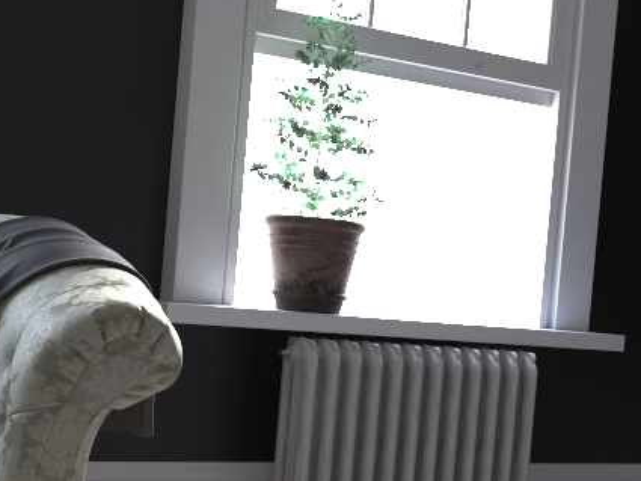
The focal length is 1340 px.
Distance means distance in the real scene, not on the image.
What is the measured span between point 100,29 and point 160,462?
154cm

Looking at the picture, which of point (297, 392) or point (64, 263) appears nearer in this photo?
point (64, 263)

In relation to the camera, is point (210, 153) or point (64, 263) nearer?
point (64, 263)

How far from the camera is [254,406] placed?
5065 millimetres

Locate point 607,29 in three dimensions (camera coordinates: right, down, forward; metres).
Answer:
(1.21, -0.89, 5.60)

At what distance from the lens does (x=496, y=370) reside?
5087mm

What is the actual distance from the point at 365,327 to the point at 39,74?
1.42m

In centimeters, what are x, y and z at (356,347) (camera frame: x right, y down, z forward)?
(13, 39, 483)

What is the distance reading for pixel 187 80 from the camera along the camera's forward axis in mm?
4826

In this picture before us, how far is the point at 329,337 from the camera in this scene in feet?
17.1

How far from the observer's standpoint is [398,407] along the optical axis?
490cm

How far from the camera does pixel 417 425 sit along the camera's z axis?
4932mm

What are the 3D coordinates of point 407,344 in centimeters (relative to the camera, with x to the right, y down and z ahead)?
(33, 39, 503)

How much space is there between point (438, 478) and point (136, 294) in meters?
2.15

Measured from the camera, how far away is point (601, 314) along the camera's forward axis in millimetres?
5788

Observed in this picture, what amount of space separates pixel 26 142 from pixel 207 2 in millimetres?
789

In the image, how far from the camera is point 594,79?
5576 mm

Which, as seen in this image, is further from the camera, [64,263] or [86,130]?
[86,130]

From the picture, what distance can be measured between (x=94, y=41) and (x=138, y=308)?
6.32ft

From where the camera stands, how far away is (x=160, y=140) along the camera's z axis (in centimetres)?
490

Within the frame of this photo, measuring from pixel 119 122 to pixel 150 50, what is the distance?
0.92 feet
